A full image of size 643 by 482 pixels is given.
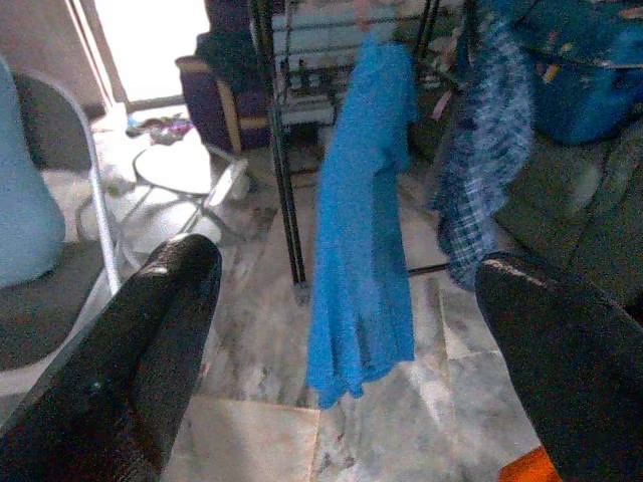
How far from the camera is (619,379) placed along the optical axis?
0.202 ft

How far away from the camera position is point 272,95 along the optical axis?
1.07 metres

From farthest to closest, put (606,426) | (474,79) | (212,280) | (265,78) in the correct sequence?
1. (265,78)
2. (474,79)
3. (212,280)
4. (606,426)

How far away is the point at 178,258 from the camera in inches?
3.23

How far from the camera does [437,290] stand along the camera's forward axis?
1.22 metres

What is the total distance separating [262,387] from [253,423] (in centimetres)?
9.0

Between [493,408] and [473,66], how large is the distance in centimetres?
73.5

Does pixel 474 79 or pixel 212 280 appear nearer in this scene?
pixel 212 280

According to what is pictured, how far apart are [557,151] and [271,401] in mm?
939

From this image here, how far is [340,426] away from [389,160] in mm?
595

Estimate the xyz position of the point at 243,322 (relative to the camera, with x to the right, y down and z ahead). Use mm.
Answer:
(-228, 227, 1142)

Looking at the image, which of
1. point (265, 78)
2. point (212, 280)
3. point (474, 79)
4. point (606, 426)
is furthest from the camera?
point (265, 78)

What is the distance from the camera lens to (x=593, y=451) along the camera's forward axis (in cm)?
6.6

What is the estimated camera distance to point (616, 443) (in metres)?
0.06

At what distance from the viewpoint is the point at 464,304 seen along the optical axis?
1.17 m

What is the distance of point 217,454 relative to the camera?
0.86 metres

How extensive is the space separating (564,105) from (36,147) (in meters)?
1.13

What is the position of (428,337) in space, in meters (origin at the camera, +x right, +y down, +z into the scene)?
(0.271, 0.256, 1.084)

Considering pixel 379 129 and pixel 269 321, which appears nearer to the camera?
pixel 379 129

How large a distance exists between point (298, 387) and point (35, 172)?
2.277ft

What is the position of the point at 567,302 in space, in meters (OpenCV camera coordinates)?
(0.043, 0.011, 0.074)

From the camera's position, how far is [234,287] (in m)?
1.25
